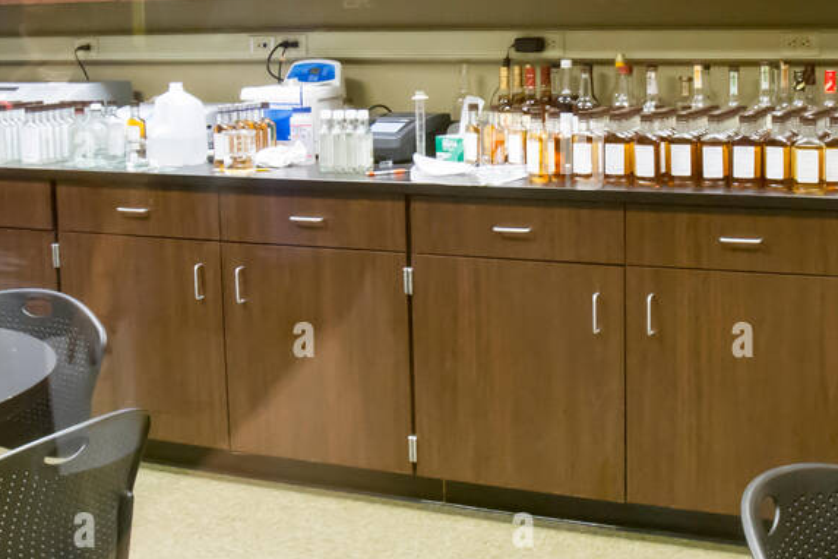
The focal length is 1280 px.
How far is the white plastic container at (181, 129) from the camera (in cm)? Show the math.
Opposite edges: (177, 81), (177, 167)
Actual span ≈ 26.9 cm
Span in pixels = 167 - 81 = 86 px
Depth = focal length * actual span / span in pixels = 1280 * 26.9 / 86 = 400.4 cm
